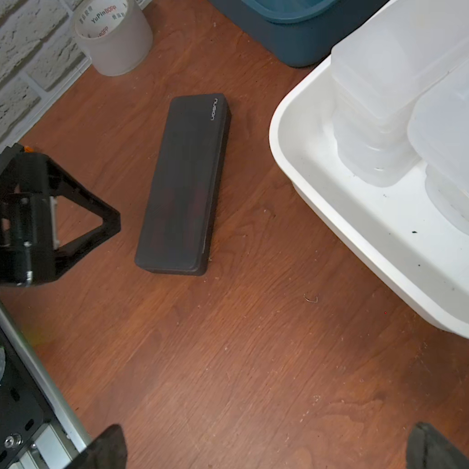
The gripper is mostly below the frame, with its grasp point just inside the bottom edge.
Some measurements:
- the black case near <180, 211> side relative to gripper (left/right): Left.
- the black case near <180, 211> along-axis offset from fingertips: 25 cm.
